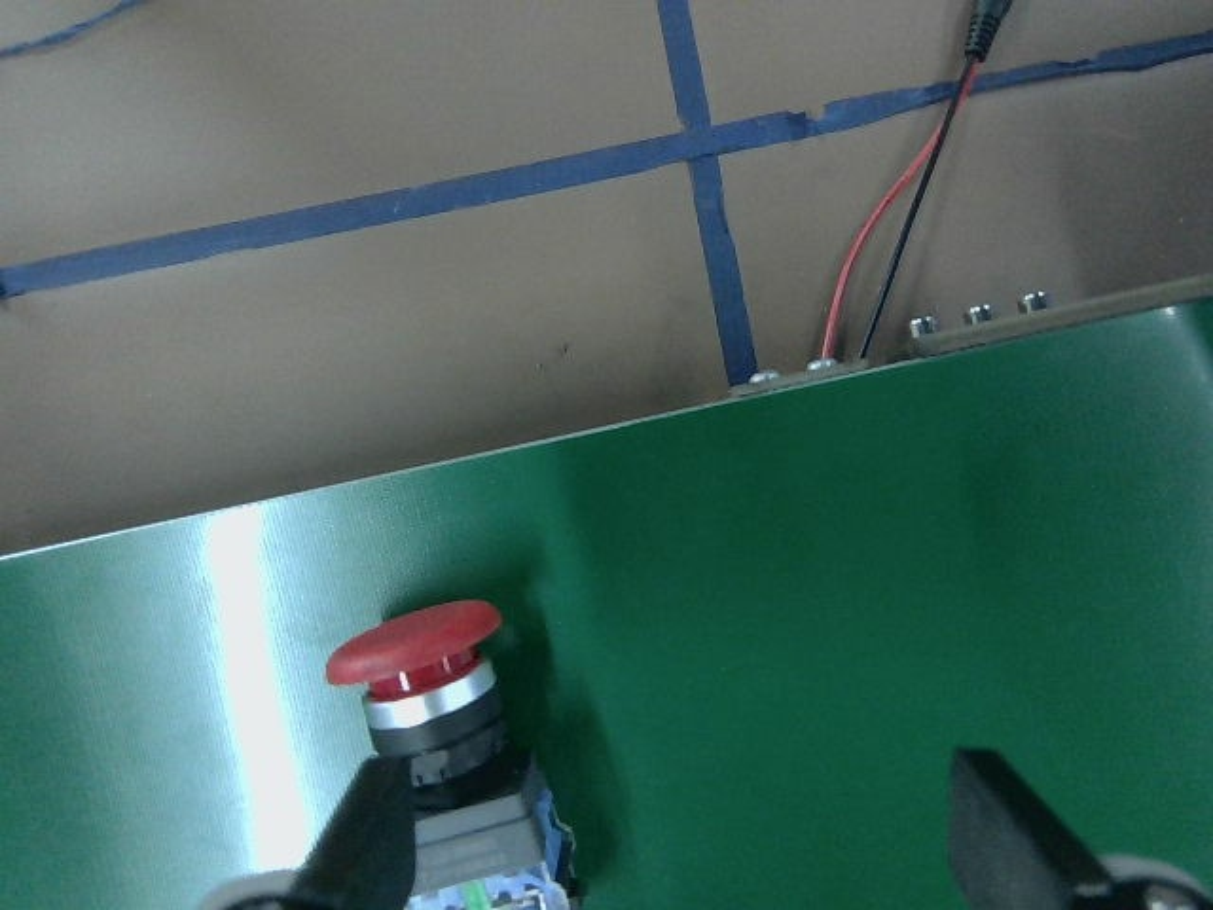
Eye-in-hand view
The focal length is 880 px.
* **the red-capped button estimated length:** 1.6 inches
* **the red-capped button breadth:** 0.7 inches
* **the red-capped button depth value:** 7.7 inches
